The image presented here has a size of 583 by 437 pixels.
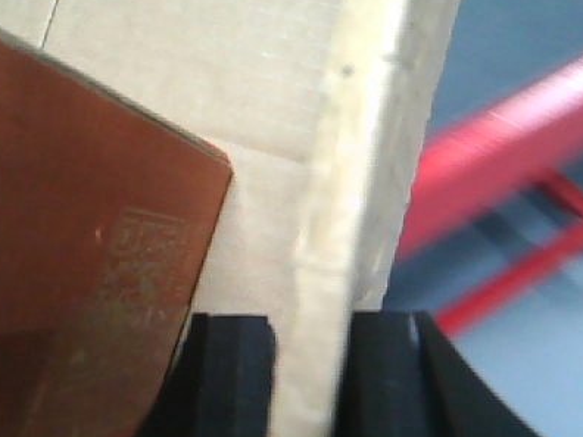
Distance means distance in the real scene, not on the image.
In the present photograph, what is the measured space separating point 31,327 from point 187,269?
87mm

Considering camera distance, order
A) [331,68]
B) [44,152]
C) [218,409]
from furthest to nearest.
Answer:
1. [44,152]
2. [331,68]
3. [218,409]

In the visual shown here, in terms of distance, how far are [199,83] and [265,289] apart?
0.09m

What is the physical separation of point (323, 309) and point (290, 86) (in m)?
0.18

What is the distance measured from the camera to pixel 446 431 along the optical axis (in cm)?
8.3

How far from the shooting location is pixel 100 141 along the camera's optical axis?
0.496ft

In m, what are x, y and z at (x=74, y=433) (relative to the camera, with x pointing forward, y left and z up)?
(0.177, 0.051, -0.050)

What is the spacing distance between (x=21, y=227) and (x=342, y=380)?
0.07m

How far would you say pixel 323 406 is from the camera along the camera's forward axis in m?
0.10

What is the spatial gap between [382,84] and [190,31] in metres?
0.19

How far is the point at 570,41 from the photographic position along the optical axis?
0.72m

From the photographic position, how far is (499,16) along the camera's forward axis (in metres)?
0.74

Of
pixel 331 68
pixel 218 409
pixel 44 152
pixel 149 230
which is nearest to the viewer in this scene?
pixel 218 409

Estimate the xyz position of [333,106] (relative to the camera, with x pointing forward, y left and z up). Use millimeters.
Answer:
(108, -6, 17)

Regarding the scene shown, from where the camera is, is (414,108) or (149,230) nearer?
(414,108)

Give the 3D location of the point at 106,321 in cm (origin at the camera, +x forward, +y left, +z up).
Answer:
(17.2, 4.3, -2.4)

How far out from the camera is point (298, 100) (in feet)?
0.88

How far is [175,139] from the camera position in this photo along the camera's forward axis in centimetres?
18.8

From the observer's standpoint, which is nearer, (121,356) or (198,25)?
(121,356)

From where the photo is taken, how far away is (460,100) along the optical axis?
69.0 cm

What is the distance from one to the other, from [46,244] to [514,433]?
9.5cm

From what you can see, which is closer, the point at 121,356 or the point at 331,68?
the point at 331,68

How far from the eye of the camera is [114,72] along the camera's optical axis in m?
0.28
